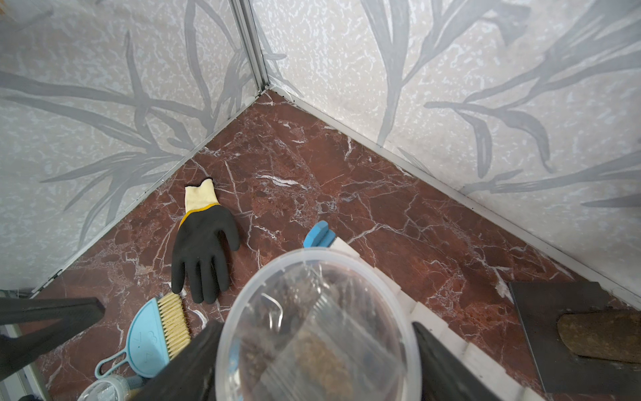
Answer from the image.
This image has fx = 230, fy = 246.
[INFO] the black glove at (199, 258) L-R distance from jaws: 21.5 cm to the left
[INFO] the black glove at (199, 258) distance from lens: 41.9 cm
